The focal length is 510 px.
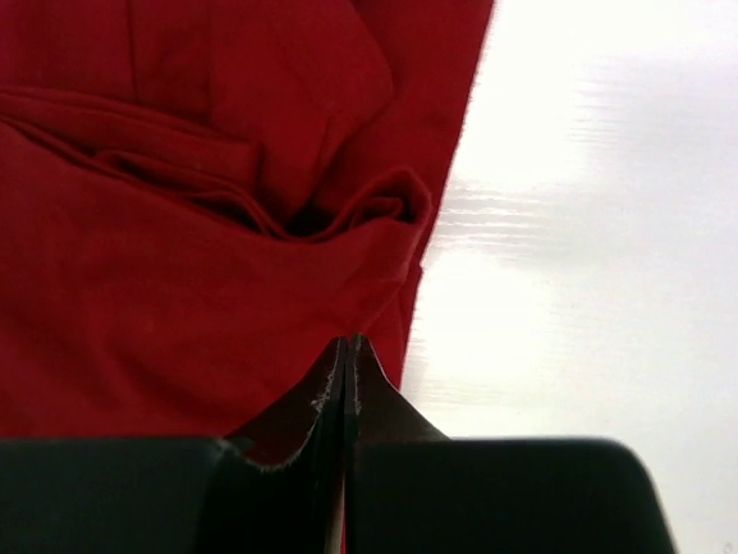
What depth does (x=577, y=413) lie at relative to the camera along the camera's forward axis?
0.797 ft

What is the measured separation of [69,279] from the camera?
7.35 inches

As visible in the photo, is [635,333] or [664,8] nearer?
[664,8]

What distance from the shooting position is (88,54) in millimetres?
170

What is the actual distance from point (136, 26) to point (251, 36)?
0.040 metres

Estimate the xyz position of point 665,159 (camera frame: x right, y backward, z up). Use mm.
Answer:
(120, -204, 48)

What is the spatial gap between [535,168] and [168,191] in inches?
5.50

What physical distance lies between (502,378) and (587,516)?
0.692 feet

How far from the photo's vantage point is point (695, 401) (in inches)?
9.62

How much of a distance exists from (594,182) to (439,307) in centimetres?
8.2

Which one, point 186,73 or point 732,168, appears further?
point 732,168

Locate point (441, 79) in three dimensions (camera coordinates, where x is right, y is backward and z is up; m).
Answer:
(0.026, -0.181, 0.071)

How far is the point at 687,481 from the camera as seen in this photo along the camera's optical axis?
0.856 feet

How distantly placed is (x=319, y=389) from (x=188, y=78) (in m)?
0.131

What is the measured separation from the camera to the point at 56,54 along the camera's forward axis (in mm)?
170

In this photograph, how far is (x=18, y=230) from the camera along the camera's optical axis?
7.19 inches

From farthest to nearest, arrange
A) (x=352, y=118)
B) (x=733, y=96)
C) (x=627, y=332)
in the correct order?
(x=627, y=332)
(x=733, y=96)
(x=352, y=118)

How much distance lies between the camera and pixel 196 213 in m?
0.174

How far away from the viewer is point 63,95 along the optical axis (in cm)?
17.2

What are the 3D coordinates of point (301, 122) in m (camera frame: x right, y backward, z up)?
(-0.023, -0.170, 0.052)

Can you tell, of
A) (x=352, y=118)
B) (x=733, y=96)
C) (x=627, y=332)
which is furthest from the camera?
(x=627, y=332)

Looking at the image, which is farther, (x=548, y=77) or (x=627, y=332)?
(x=627, y=332)

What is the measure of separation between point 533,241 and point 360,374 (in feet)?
0.426
